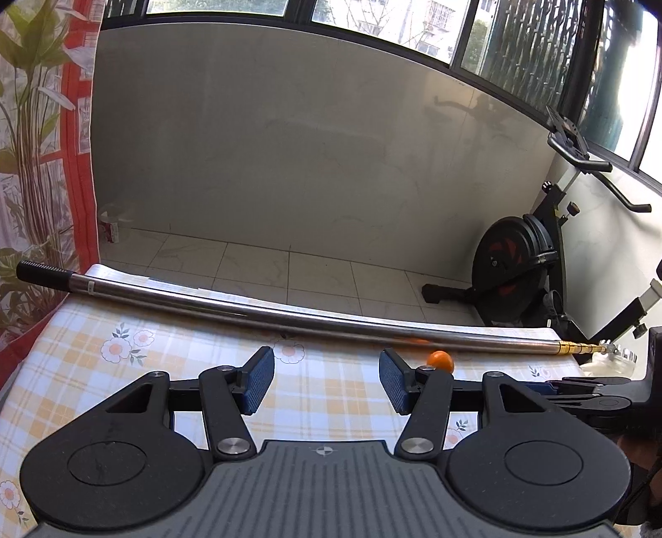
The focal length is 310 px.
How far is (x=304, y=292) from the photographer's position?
1.27 metres

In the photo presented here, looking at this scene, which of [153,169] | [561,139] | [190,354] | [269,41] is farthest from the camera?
[153,169]

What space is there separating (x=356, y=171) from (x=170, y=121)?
0.82 meters

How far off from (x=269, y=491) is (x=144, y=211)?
153.0 centimetres

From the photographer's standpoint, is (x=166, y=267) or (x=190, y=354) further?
(x=166, y=267)

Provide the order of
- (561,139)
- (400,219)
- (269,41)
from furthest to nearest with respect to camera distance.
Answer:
(400,219) > (269,41) > (561,139)

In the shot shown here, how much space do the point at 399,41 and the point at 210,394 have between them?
149.5cm

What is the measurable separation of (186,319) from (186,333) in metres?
0.03

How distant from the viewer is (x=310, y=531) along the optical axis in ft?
0.12

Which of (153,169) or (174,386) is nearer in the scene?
(174,386)

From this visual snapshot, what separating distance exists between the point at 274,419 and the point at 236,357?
9.0 centimetres

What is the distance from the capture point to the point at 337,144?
1.21m

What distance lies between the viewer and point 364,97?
1100 mm

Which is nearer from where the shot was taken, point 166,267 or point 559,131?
point 559,131

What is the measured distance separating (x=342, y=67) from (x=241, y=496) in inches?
50.42

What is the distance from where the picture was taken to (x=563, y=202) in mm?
973

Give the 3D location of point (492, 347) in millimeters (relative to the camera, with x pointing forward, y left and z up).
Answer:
(448, -263, -125)

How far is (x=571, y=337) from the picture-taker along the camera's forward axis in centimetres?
77.1

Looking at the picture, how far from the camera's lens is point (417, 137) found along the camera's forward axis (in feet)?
3.94

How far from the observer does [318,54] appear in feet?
3.24

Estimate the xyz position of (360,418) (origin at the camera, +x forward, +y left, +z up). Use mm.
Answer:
(315, -33, -163)

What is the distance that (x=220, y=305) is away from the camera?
1.215ft

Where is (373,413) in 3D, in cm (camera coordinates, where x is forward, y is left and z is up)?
(32.2, -4.9, -16.2)
